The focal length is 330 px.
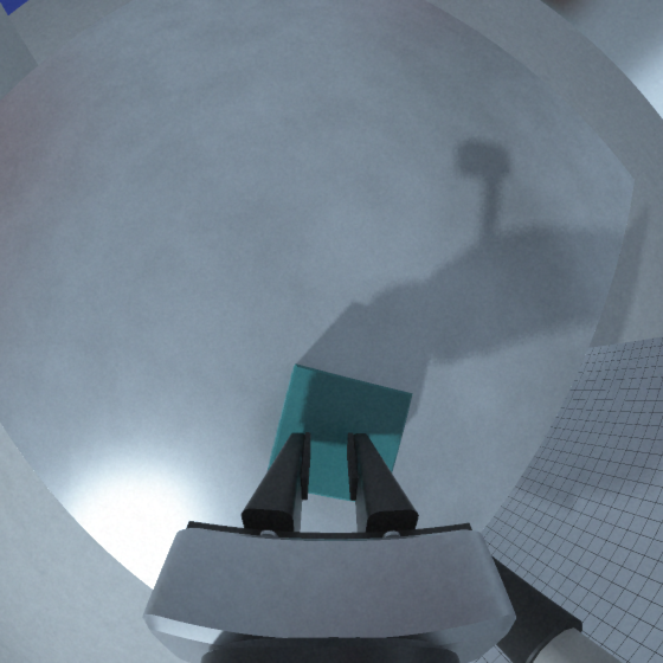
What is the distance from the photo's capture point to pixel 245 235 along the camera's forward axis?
0.224 metres

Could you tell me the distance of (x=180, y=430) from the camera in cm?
20.0

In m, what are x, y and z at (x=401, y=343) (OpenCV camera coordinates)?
(0.049, 0.009, 0.228)

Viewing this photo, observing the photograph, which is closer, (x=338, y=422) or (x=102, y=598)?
(x=338, y=422)

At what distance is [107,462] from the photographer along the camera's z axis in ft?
0.617

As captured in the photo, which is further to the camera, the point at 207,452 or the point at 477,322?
the point at 477,322

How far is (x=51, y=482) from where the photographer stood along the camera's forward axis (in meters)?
0.177

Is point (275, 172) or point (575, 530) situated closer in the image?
point (275, 172)

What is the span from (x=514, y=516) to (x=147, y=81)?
2.988 feet

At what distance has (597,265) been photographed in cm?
27.0

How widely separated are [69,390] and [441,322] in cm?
28.1

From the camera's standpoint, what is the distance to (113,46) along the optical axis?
0.766ft

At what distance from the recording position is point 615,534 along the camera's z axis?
1.042 ft

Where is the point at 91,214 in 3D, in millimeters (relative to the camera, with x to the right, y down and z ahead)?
(-193, -94, 209)

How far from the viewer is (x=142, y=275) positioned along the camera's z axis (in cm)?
21.0

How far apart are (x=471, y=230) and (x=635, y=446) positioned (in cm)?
53.4

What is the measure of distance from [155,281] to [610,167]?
54.9cm
